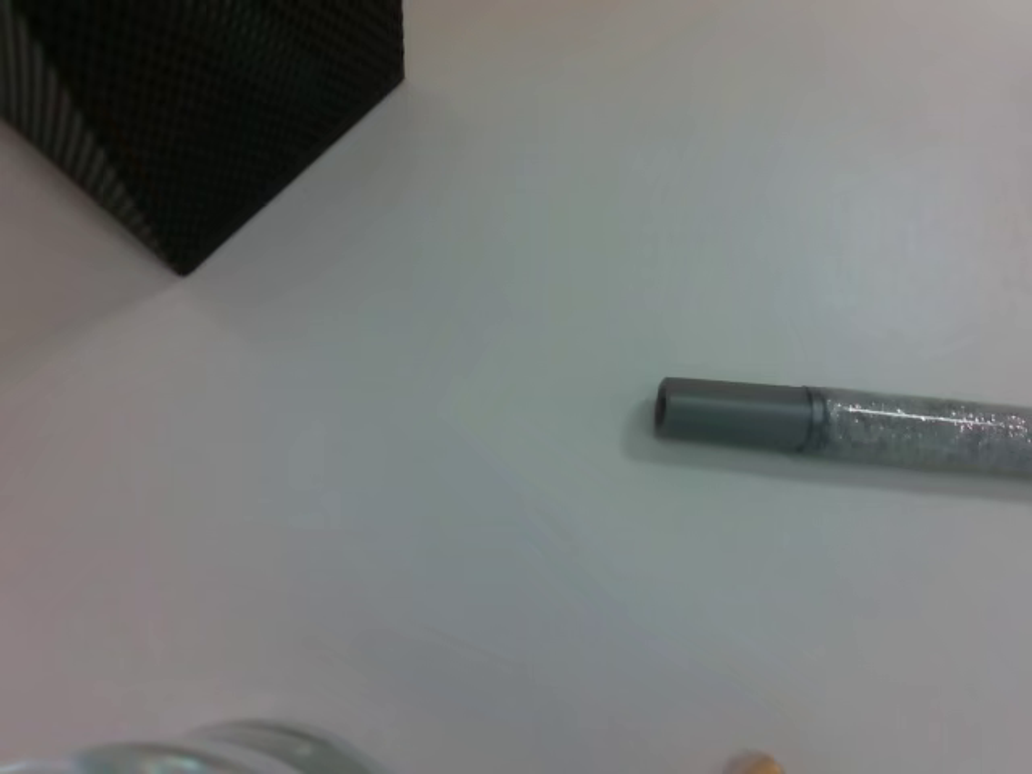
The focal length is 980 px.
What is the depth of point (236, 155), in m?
0.194
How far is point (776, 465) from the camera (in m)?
0.213
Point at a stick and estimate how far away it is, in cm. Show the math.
Location: (839, 421)
Opposite edges: (840, 461), (847, 391)
Span in pixels = √((847 − 840)² + (461 − 391)²) = 70 px
Physical span ≈ 1.5 cm
Distance = focal length × physical span ÷ span in pixels = 980 × 1.5 ÷ 70 = 21.0 cm
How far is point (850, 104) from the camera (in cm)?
24.2
